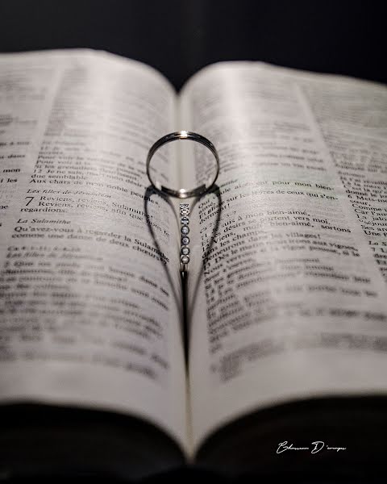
need width of the silver ring at pixel (183, 190)
[m] Round it.
Answer:
0.02 m
So how far away from us is the silver ring at pixel (183, 190) in this picture?
(1) 0.46 m
(2) 0.21 m
Answer:
(2)
